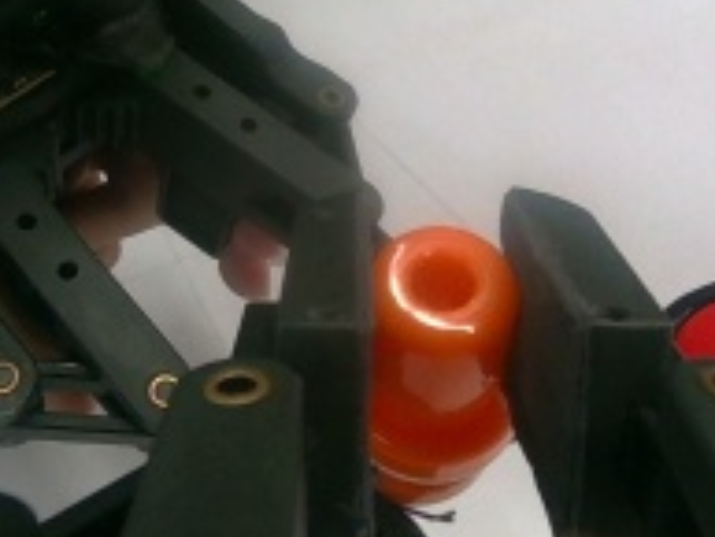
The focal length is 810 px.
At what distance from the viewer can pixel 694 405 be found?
0.210ft

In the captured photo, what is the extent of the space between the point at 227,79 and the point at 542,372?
9.5cm

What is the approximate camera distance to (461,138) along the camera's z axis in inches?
12.64

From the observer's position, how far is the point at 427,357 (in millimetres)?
87

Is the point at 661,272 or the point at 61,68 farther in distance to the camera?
the point at 661,272

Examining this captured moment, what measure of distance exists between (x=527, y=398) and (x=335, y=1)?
389mm

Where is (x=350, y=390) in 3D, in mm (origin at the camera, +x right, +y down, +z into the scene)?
(-1, 11, 71)

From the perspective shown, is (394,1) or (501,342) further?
(394,1)

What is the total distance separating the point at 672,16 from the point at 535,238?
1.115 feet

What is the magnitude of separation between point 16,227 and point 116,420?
0.032 meters

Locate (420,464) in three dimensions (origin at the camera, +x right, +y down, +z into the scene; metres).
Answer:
(0.007, 0.022, 0.095)

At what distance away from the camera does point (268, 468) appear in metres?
0.058

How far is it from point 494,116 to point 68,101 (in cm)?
22.7

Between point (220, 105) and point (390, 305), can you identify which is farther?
point (220, 105)

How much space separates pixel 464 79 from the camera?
35.5 centimetres

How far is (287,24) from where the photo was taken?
424 millimetres

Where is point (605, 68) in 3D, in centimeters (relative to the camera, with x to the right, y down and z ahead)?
(10.9, -8.8, 34.6)

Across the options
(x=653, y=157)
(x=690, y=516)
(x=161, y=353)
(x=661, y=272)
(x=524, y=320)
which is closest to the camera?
(x=690, y=516)

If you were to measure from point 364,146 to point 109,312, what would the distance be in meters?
0.218

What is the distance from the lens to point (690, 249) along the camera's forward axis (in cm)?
25.6

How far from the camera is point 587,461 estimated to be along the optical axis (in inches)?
2.84

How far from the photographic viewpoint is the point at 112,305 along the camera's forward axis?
0.120m

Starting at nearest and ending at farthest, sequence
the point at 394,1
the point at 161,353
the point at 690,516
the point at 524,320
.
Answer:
the point at 690,516 < the point at 524,320 < the point at 161,353 < the point at 394,1
